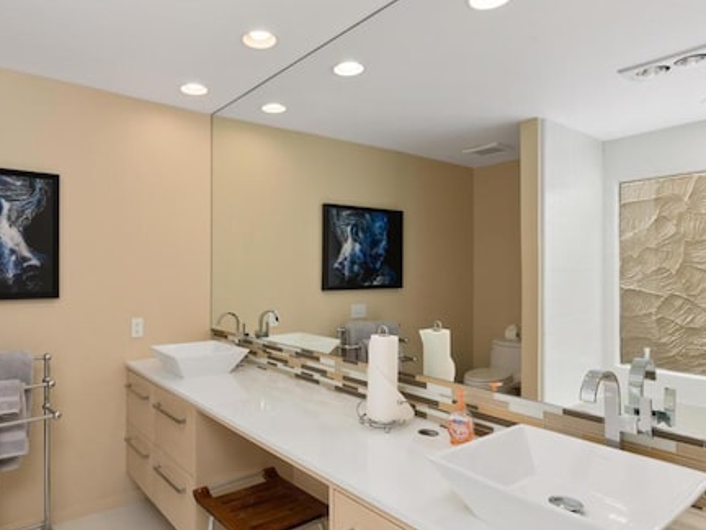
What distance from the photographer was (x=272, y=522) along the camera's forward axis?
1.77 metres

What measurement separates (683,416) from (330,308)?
55.4 inches

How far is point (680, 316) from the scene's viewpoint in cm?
136

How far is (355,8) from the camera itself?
1910 millimetres

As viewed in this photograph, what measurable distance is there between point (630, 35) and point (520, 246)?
644 mm

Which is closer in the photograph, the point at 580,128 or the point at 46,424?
the point at 580,128

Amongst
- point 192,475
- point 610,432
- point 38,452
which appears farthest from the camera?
point 38,452

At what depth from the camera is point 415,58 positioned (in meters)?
2.00

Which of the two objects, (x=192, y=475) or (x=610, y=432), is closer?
(x=610, y=432)

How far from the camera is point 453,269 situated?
1826 mm

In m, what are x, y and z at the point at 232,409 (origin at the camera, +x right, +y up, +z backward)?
(-0.48, -0.58, -1.93)

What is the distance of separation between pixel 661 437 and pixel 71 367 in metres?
2.53

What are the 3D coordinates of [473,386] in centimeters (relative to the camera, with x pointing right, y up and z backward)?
(40, -41, -175)

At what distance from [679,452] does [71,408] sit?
8.51 feet

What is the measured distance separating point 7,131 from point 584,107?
2.50 metres

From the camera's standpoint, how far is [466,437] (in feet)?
5.16

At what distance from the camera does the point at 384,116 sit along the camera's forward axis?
2.18 metres

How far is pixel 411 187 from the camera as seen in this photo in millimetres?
2008

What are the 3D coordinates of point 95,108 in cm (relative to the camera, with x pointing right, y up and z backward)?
(-142, 86, -253)

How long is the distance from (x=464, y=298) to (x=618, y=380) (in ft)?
1.70

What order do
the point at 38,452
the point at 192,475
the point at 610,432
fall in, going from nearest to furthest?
the point at 610,432
the point at 192,475
the point at 38,452

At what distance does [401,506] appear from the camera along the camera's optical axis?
3.91ft
